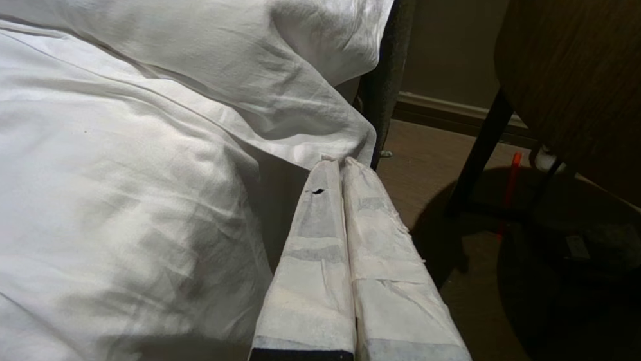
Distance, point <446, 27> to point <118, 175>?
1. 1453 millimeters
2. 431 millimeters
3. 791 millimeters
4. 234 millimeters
3. 791 millimeters

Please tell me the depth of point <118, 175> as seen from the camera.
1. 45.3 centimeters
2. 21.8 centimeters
2. 21.8 centimeters

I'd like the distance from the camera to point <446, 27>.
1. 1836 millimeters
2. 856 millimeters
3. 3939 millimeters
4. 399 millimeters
2. 856 millimeters

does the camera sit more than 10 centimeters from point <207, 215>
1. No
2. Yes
2. Yes

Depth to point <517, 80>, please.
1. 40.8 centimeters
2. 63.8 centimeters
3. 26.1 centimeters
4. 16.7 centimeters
1. 40.8 centimeters

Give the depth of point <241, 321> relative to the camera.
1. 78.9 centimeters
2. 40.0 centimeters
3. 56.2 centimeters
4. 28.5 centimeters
4. 28.5 centimeters

